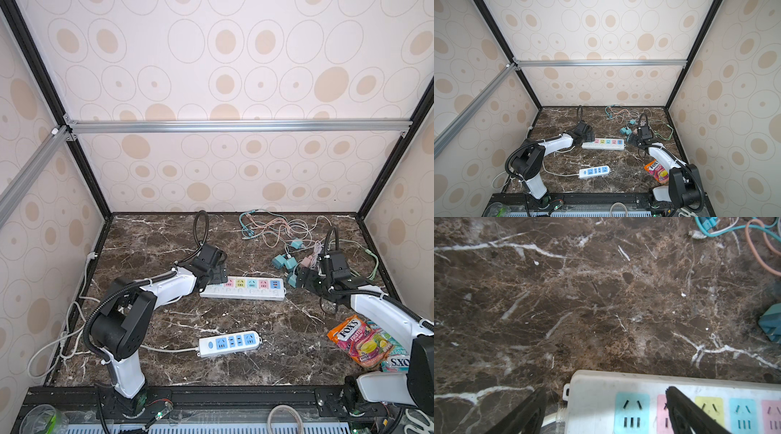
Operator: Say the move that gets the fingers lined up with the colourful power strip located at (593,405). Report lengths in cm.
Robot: Left 1.1 cm, then down 2.3 cm
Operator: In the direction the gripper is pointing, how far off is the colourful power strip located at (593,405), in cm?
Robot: 0.8 cm
